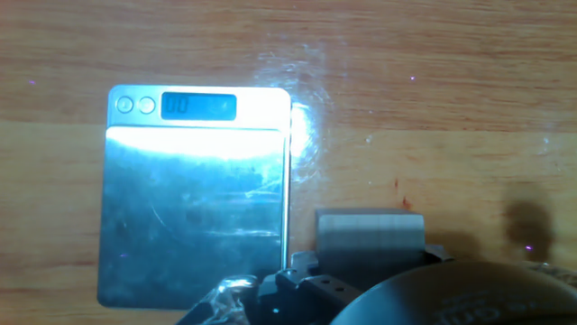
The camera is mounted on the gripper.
Question: Where in the image do you see the scale, and how far from the camera (in centimetres)?
Answer: [195, 212], 22.9 centimetres

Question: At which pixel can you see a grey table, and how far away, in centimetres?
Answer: I can't spot any grey table.

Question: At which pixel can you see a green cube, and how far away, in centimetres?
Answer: No green cube in view, so I can't say.

